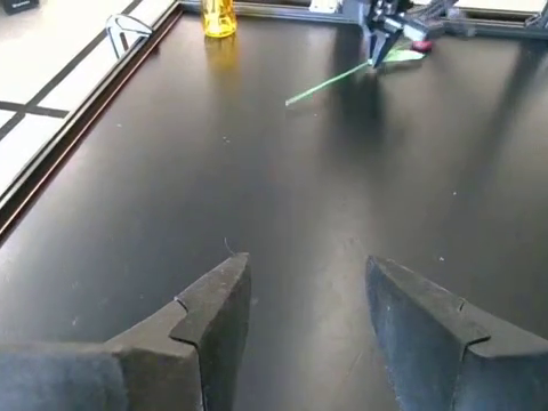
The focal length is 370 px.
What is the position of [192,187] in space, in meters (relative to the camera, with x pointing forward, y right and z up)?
(0.476, -0.105, 0.023)

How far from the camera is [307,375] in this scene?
33.1 centimetres

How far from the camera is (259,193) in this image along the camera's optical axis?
18.36 inches

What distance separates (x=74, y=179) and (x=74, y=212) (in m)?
0.059

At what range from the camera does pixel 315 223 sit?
434mm

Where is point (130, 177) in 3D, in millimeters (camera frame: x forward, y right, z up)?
(491, -190, 37)

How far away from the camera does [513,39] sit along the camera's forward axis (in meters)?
0.680

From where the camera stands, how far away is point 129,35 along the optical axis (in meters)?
0.709

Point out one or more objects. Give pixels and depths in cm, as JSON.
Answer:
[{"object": "thin green stem", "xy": [328, 82], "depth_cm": 60.9}]

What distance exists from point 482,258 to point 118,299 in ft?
1.283

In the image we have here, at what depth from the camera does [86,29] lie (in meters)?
2.561

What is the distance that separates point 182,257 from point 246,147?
0.608ft

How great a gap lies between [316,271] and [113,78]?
476mm

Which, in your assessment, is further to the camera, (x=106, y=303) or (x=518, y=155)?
(x=518, y=155)

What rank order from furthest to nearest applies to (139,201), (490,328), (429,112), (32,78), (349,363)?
(32,78), (429,112), (139,201), (349,363), (490,328)

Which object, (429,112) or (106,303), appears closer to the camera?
(106,303)

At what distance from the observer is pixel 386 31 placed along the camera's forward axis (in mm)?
553

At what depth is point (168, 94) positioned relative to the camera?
604 millimetres
